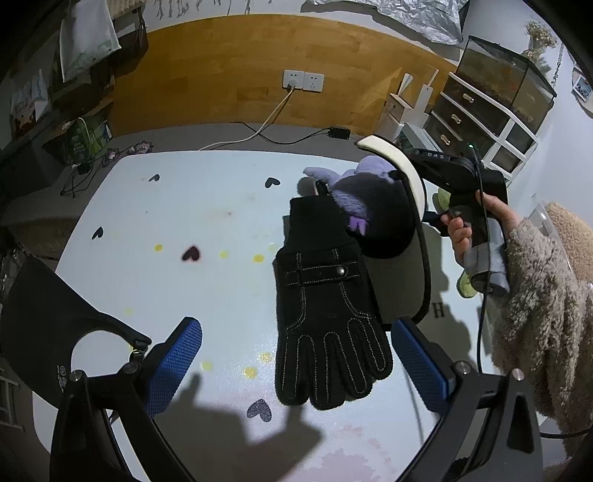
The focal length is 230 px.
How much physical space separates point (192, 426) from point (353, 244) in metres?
0.306

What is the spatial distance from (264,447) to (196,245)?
0.290 metres

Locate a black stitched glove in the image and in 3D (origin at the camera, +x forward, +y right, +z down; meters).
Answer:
[326, 326], at (0.246, 0.036, 0.081)

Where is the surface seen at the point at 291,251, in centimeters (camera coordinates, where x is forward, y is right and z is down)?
(29.3, -0.4, -0.4)

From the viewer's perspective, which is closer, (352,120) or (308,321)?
(308,321)

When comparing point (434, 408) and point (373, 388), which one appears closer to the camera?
point (434, 408)

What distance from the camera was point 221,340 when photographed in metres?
0.253

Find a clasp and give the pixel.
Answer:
[140, 346]

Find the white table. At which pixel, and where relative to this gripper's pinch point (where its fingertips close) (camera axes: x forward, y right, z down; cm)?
(167, 223), offset (20.3, -21.1, -8.7)

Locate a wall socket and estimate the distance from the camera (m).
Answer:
(298,80), 0.749 m

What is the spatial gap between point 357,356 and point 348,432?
102mm

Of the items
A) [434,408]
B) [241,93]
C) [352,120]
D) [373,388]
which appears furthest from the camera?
[352,120]

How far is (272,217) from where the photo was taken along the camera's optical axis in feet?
1.188

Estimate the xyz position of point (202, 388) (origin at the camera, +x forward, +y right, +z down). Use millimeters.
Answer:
(217, -107, 156)

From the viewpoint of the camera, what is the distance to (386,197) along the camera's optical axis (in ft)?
0.903

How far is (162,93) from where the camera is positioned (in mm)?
722

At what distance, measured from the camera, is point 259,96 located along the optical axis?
81.1cm

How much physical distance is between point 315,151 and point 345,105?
297 mm

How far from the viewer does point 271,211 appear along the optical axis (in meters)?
0.369

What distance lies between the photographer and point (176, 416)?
0.191 meters

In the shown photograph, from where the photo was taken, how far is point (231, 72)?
700 mm
